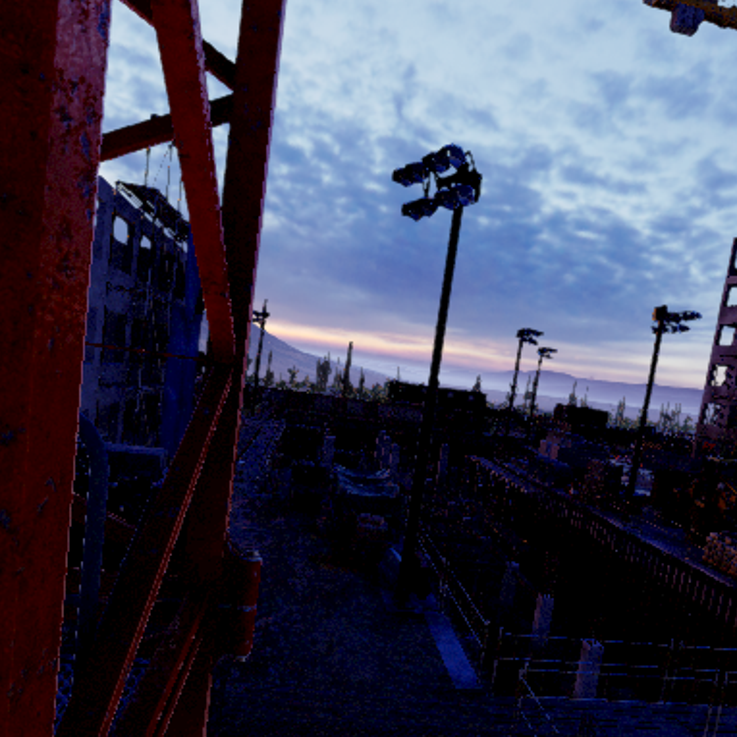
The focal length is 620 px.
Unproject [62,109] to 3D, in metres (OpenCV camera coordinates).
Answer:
(-0.35, -0.29, 0.80)

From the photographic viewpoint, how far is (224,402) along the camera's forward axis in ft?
9.49

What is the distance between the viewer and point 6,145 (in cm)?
75

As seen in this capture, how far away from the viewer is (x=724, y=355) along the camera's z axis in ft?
189

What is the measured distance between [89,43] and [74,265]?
273mm

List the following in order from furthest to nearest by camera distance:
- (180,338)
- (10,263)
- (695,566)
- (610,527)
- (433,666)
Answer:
(180,338), (610,527), (695,566), (433,666), (10,263)

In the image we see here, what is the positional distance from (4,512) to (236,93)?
2.71 metres

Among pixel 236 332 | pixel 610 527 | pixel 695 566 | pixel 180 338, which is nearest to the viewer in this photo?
pixel 236 332

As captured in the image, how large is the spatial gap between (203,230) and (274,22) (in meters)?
1.40

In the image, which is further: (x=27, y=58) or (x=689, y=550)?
(x=689, y=550)

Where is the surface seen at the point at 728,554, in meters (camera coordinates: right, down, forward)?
(14.44, 7.51, 22.92)

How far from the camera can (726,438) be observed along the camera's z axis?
5686 centimetres

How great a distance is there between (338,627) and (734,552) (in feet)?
57.4

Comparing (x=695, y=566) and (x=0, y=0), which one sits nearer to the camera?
(x=0, y=0)

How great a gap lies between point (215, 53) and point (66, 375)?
266 cm

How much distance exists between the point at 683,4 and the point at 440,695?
75.3 metres

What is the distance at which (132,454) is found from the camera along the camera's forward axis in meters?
18.8

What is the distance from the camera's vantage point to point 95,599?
5.13ft

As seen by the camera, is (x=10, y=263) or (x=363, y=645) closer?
(x=10, y=263)

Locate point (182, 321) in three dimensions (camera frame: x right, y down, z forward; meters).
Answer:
(-9.36, -2.11, 32.95)

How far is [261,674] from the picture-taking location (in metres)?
11.5

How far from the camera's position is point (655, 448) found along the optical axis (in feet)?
207

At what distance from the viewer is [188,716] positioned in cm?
304
